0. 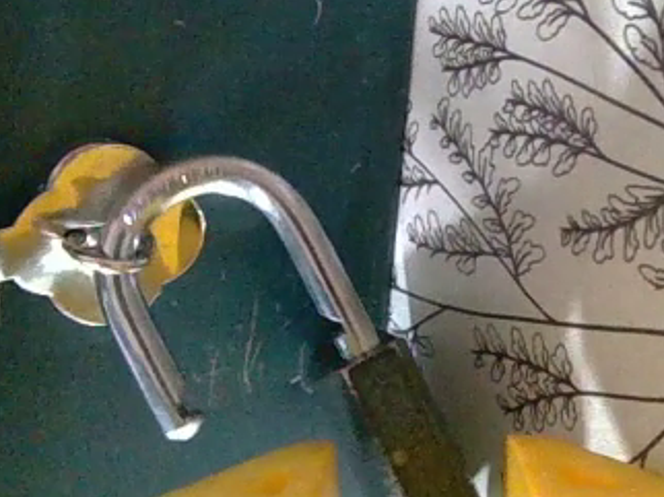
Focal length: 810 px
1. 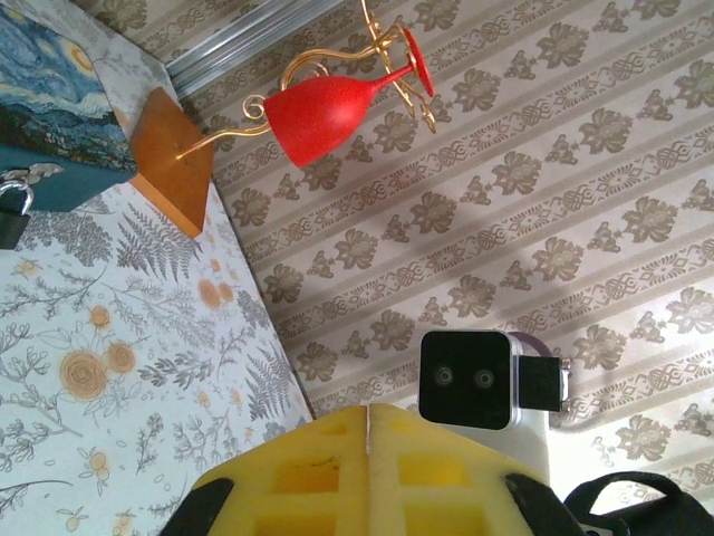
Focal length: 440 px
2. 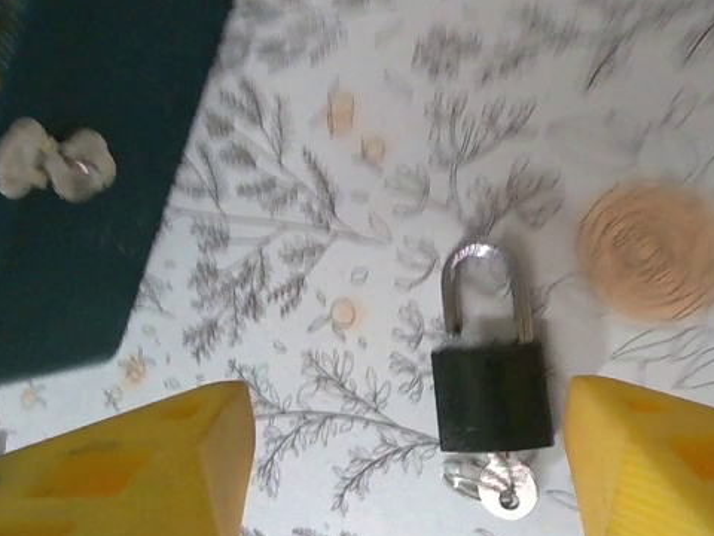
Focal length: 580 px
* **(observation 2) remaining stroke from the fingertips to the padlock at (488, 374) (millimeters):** 54
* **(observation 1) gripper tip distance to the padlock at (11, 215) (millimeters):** 329
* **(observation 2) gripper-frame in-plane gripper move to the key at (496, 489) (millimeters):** right 26 / down 80
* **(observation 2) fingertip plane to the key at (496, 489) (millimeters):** 46
